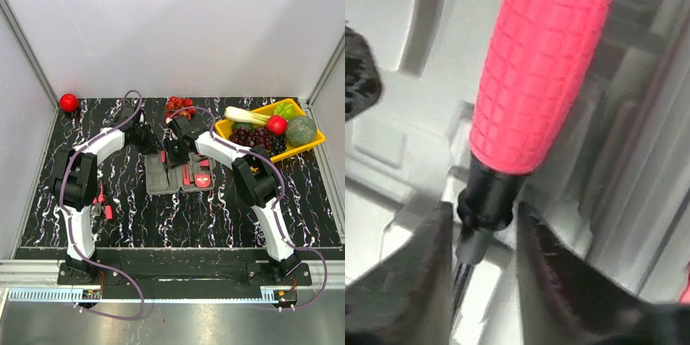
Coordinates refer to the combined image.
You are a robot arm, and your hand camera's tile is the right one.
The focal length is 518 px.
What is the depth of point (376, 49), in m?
0.141
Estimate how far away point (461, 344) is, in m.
0.198
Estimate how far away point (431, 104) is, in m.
0.157
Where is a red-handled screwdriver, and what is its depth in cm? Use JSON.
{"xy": [543, 53], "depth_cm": 10.7}
